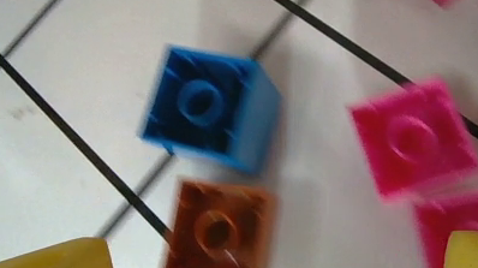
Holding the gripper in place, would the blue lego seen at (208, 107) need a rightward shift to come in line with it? Yes
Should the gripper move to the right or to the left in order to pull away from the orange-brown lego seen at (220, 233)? Right
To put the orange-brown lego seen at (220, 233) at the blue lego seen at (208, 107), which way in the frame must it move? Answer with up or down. Up
